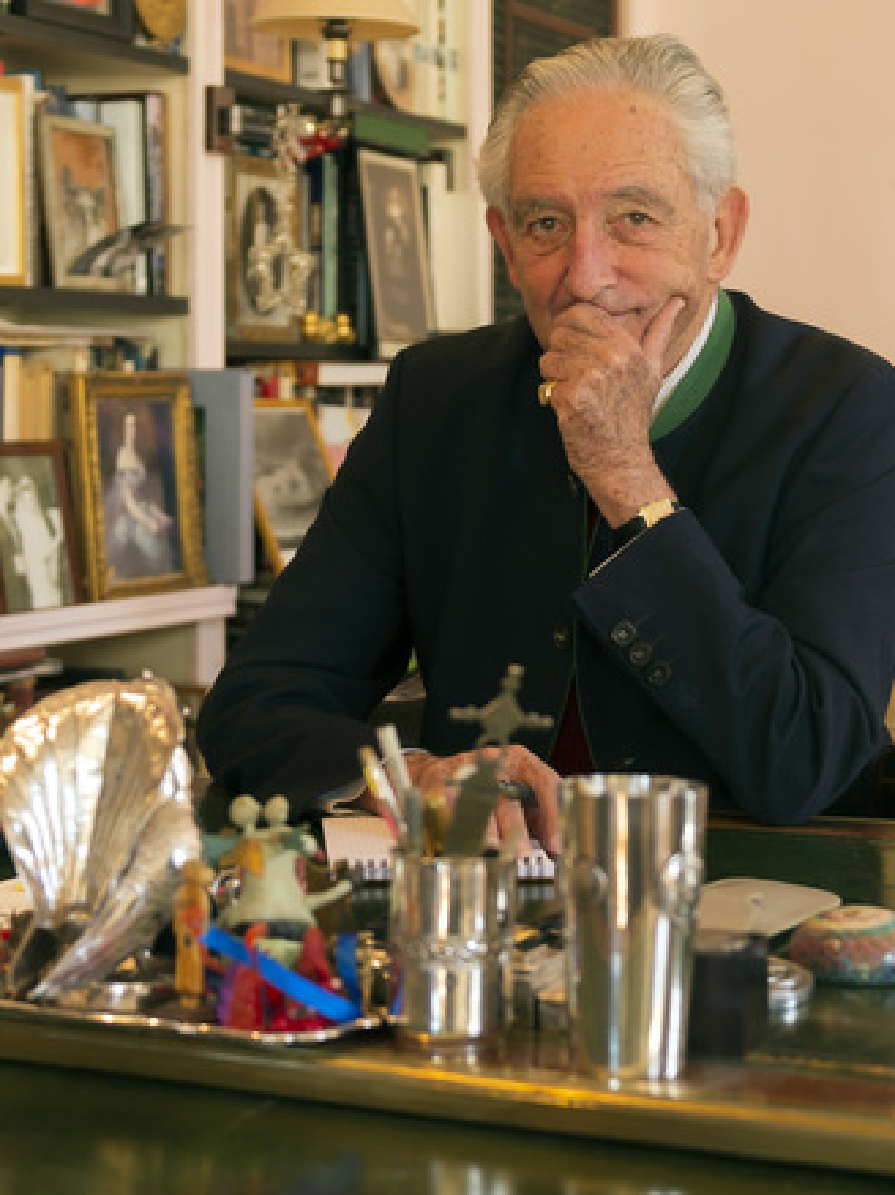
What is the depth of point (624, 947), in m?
1.012
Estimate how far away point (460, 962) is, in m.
1.074
